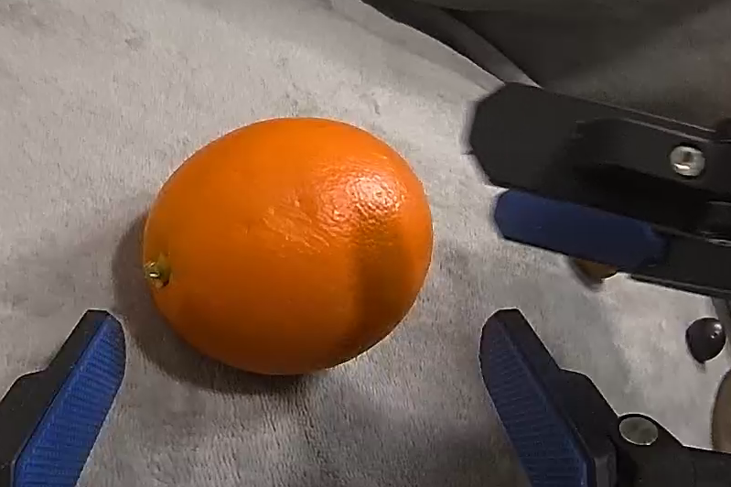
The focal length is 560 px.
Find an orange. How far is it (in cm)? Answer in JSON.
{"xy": [285, 246], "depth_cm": 11.3}
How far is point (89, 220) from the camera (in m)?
0.145
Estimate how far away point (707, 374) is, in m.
0.242
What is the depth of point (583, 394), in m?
0.080
